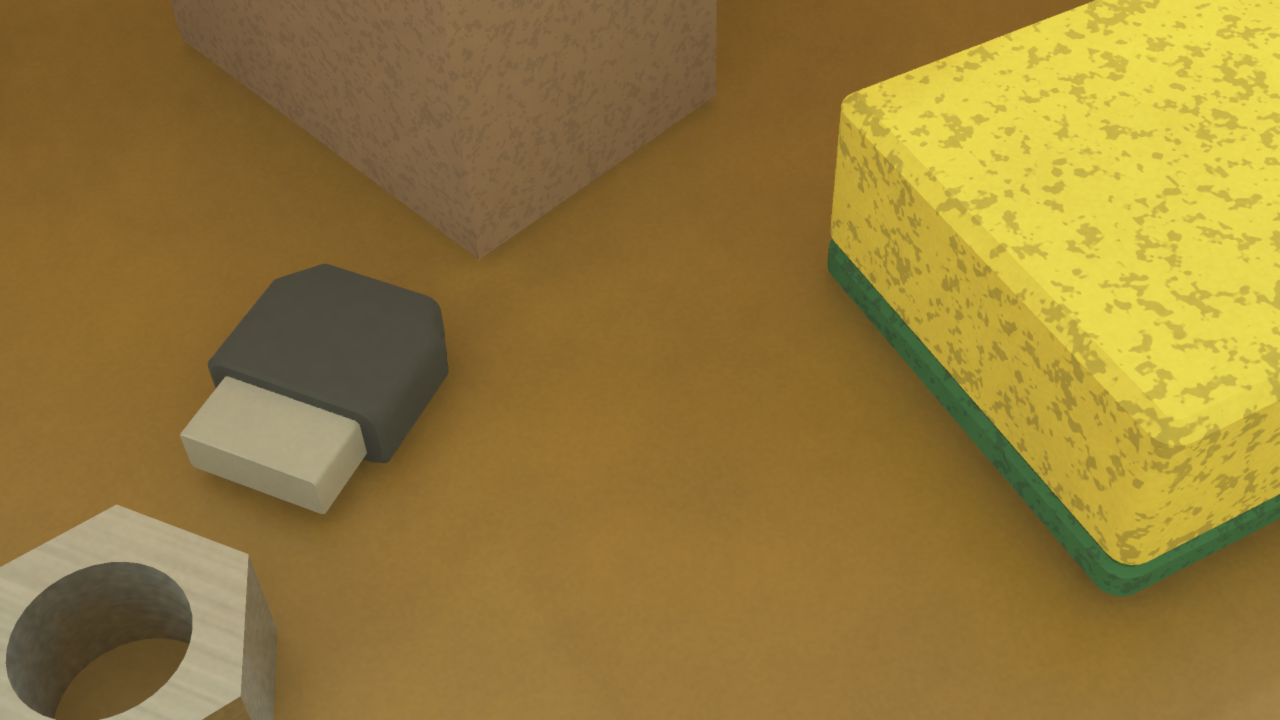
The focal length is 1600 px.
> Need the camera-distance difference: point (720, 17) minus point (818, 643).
Point (720, 17) sits 8.1 cm further back.
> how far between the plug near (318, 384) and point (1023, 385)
roughly 9.0 cm
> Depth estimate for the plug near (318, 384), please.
I'd estimate 20.9 cm.
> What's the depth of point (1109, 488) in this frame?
18.6 cm or so.
